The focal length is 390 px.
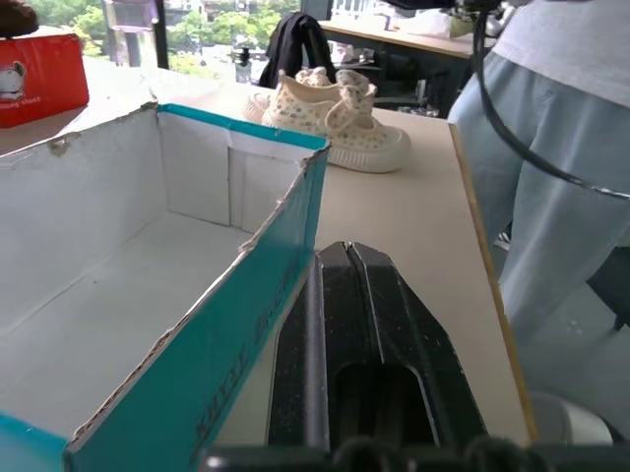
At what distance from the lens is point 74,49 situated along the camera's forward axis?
0.47 m

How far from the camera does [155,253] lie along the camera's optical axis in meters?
0.27

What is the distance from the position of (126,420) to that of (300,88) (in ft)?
1.26

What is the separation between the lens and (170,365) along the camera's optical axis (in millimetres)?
111

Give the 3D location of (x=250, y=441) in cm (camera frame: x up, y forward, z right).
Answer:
(-9.2, 17.5, -2.9)

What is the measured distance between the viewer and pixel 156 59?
59.7cm

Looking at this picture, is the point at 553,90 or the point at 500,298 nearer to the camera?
the point at 500,298

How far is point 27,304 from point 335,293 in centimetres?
21.1

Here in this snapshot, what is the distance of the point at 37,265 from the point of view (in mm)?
208

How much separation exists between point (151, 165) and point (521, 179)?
616 millimetres

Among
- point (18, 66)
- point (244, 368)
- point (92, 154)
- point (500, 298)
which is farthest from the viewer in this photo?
point (18, 66)

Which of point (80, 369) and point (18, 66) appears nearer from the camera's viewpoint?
point (80, 369)

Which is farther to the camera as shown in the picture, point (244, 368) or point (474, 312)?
point (474, 312)

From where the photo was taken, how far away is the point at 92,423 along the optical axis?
89mm

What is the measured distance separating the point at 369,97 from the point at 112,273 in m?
0.31

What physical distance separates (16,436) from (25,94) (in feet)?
1.53

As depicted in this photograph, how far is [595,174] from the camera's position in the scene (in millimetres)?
559

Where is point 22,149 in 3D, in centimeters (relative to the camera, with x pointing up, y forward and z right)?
(4.2, 18.7, -14.1)

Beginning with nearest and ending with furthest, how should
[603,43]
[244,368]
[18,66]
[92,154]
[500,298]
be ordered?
[244,368], [92,154], [500,298], [18,66], [603,43]

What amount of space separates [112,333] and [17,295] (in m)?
0.05

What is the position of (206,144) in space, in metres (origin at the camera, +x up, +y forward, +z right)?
(0.064, 0.270, -0.075)

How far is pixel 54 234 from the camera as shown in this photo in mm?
214

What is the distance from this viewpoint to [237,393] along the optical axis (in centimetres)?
18.9
